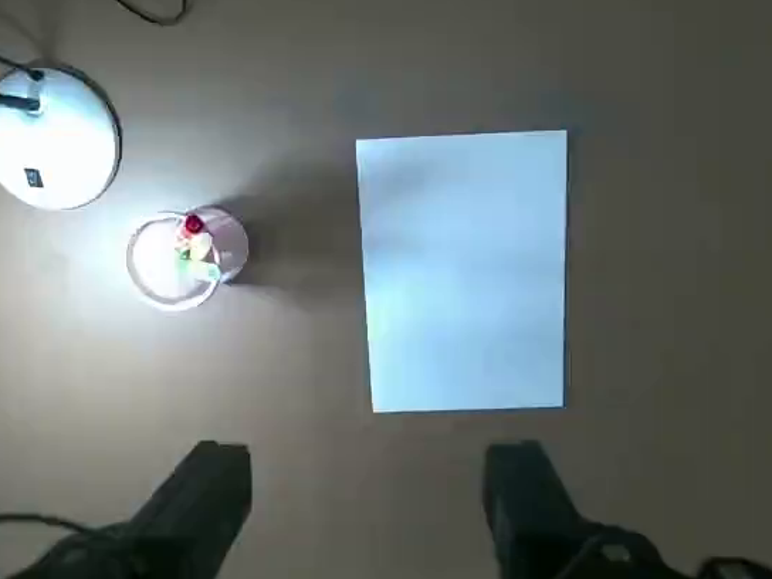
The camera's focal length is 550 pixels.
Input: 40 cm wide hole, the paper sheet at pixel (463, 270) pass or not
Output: Yes
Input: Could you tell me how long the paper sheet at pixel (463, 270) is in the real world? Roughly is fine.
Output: 30 cm
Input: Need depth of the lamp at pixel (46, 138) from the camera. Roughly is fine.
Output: 53 cm
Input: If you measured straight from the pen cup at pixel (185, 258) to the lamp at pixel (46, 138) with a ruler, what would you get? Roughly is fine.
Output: 19 cm
